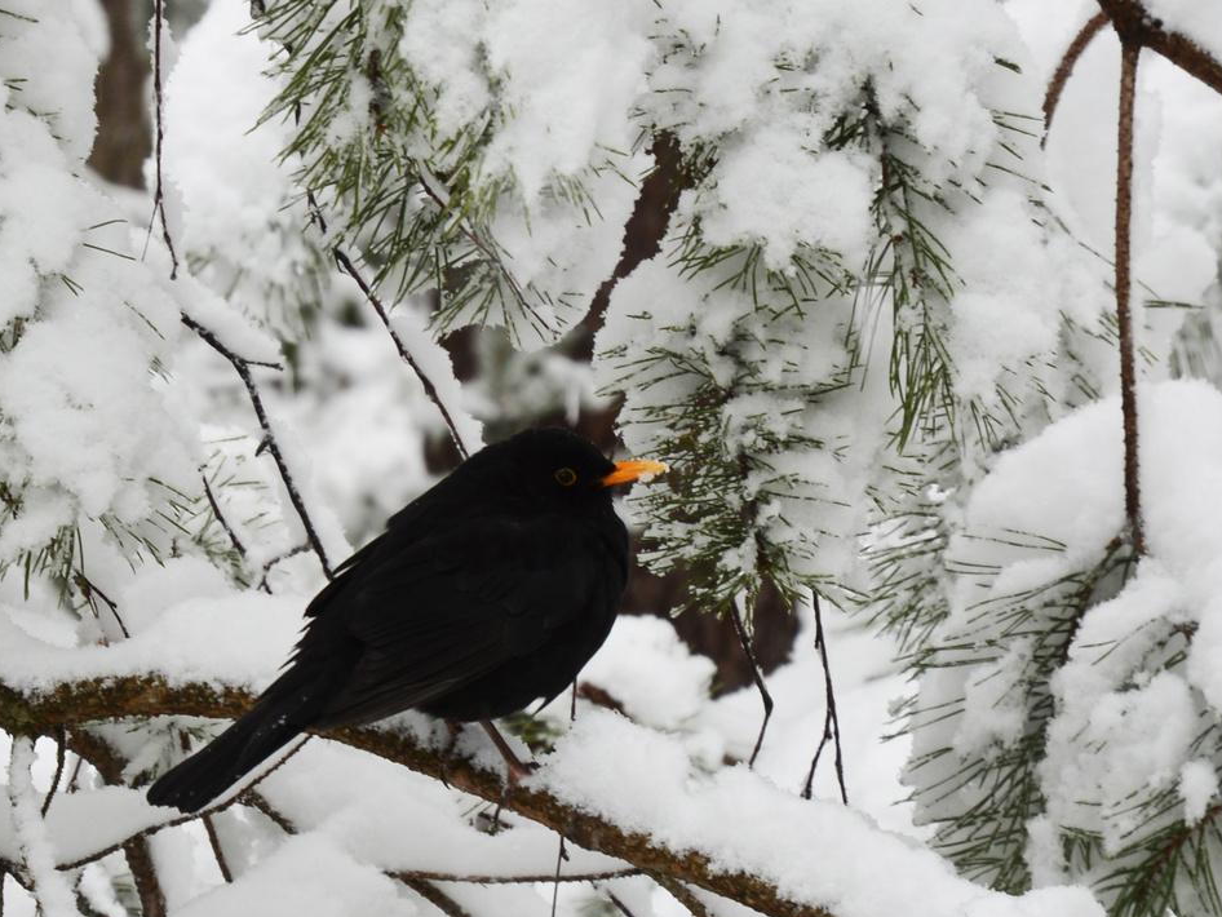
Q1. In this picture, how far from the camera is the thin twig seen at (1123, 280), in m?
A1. 0.884 m

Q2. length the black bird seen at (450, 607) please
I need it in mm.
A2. 253 mm

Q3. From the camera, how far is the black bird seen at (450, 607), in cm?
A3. 103.8 cm

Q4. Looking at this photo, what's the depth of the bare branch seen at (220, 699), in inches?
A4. 36.3 in

